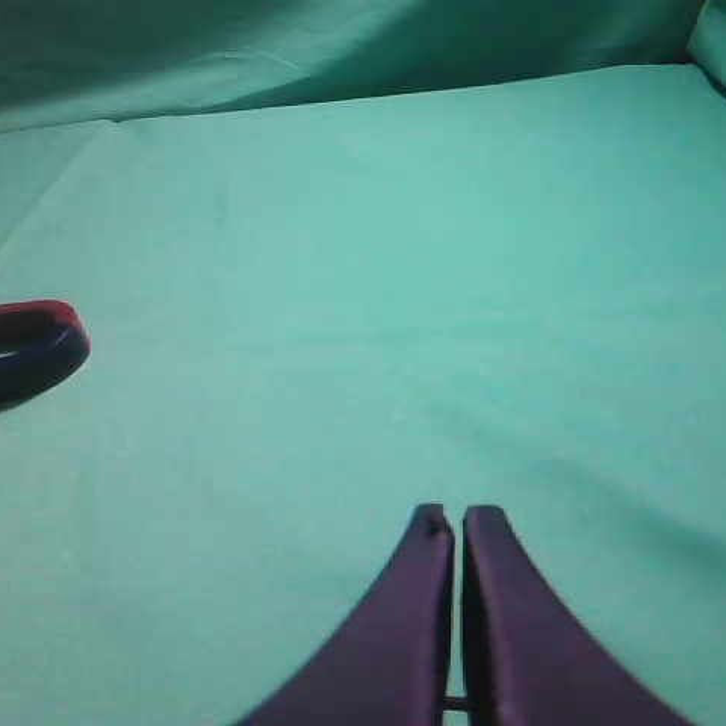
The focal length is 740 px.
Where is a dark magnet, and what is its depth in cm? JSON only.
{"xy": [24, 348], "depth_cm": 35.8}
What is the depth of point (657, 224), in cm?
42.1
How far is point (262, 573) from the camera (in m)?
0.270
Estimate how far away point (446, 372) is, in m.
0.343
